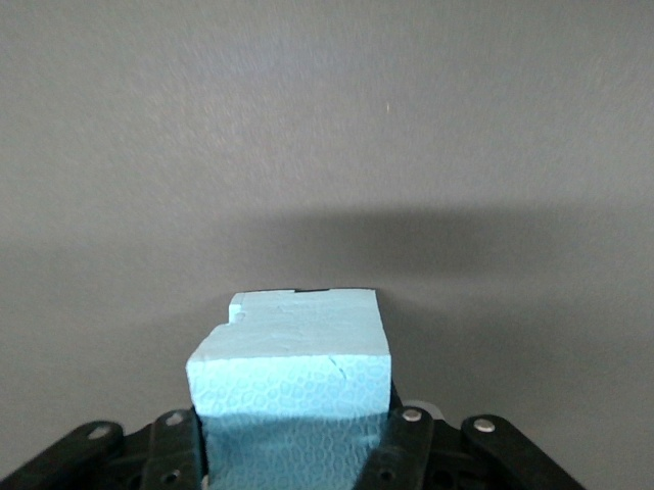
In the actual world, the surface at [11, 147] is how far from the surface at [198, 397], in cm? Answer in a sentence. My estimate is 13.6 cm.
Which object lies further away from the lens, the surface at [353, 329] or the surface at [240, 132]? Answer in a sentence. The surface at [240, 132] is deeper.
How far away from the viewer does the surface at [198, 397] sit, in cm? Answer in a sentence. It's 10.8 cm away.
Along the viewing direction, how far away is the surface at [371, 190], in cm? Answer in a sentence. It's roughly 16.0 cm from the lens.
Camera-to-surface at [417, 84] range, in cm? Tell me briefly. Depth: 15.3 cm.
